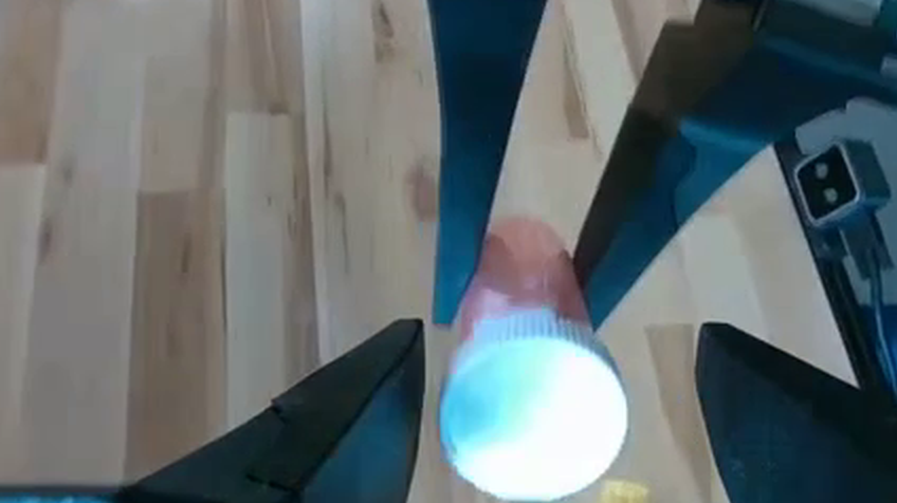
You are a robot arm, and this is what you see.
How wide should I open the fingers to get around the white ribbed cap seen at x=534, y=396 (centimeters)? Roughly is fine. 3 cm.
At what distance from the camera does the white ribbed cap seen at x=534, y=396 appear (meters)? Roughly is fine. 0.10 m.
